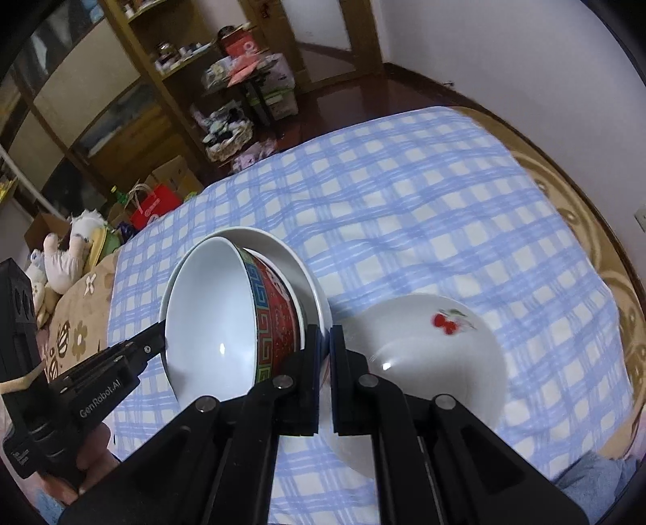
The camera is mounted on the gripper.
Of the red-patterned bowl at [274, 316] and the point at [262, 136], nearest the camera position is the red-patterned bowl at [274, 316].
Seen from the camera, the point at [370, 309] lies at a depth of 9.5 inches.
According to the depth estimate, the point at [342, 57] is 57.8 inches from the camera.
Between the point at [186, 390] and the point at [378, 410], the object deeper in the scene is the point at [186, 390].
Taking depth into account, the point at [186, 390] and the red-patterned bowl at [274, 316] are 4.1 inches apart.
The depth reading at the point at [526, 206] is 10.6 inches.
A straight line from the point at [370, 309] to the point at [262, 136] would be 54.2 inches long.
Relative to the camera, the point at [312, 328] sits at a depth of 4.6 inches.
